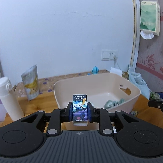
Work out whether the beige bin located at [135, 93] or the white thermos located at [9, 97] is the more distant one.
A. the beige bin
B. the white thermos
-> A.
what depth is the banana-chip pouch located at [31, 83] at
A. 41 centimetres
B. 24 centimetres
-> A.
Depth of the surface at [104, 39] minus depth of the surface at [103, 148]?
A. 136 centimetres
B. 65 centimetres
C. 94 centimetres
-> B.
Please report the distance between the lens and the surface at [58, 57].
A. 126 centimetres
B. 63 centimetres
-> B.
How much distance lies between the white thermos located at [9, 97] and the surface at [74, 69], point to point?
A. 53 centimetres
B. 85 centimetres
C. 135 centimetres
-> A.
